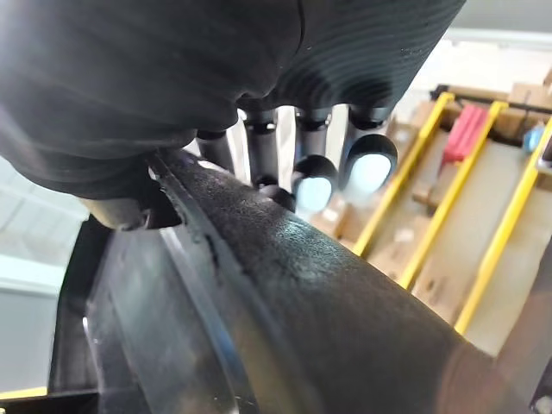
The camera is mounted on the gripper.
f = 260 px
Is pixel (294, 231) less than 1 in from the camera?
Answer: no
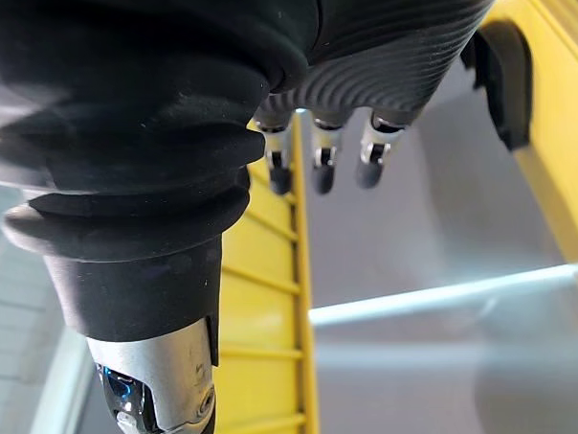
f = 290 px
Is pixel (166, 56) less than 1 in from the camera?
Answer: no
